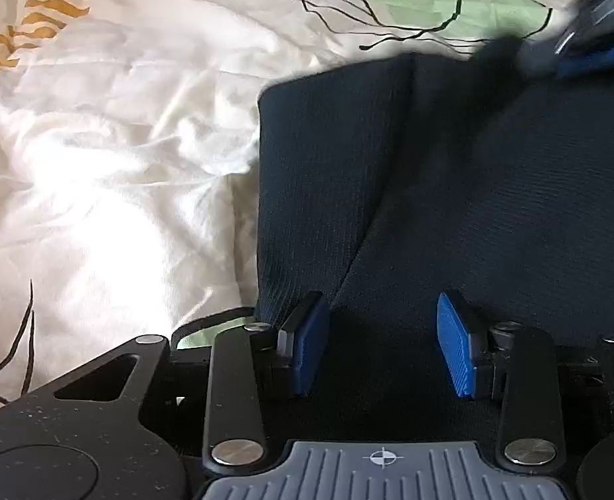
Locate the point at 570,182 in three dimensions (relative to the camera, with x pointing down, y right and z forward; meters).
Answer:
(-0.021, 0.088, 0.149)

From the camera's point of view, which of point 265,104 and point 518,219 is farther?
point 265,104

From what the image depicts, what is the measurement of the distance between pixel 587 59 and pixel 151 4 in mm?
396

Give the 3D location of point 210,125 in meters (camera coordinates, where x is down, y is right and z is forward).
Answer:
(-0.071, -0.057, 0.280)

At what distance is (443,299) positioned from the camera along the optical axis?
125 millimetres

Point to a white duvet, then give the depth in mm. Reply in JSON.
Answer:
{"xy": [88, 122], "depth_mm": 275}

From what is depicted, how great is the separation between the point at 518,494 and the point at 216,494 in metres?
0.038

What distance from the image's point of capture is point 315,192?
6.92 inches

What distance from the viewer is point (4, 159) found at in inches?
10.12

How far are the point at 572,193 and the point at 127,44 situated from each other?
14.06 inches

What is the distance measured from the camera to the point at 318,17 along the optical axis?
386mm

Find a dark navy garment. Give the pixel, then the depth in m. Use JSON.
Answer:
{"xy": [553, 201], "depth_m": 0.148}

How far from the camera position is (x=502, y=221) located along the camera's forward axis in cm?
15.1

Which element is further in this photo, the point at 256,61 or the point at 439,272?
the point at 256,61

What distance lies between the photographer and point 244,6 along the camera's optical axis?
1.339 ft

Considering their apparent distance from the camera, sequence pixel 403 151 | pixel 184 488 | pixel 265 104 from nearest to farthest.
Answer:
pixel 184 488, pixel 403 151, pixel 265 104

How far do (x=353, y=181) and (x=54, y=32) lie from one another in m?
0.393

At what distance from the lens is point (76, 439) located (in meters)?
0.067

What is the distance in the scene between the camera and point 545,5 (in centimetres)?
46.8
